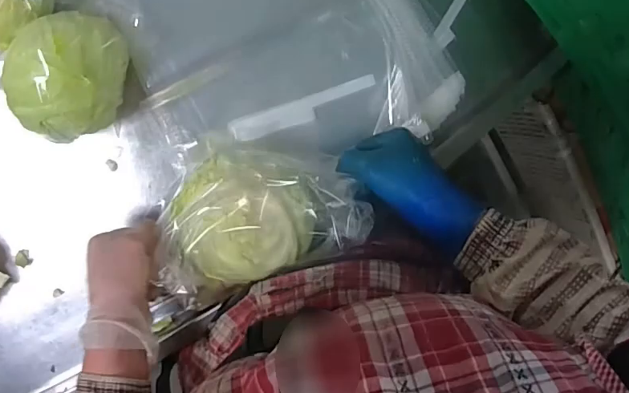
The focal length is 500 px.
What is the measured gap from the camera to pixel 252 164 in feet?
1.370

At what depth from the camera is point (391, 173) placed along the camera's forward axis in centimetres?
41.2

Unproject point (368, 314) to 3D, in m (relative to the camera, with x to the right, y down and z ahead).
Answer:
(0.032, 0.069, 0.283)

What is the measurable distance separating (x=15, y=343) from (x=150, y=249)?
255 millimetres

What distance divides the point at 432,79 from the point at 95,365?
1.415 feet

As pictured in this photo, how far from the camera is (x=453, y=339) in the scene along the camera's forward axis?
9.64 inches

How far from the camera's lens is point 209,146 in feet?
1.593

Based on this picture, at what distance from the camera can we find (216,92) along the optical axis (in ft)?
1.572

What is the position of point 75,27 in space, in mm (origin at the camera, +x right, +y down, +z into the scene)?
(-198, -137, 357)

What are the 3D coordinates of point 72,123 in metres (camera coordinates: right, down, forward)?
(-0.200, -0.056, 0.372)

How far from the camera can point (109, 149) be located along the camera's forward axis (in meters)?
0.465

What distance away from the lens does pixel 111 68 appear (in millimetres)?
391

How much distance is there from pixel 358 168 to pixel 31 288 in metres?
0.381

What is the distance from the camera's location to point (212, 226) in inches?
15.23

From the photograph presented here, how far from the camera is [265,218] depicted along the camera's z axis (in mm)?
390
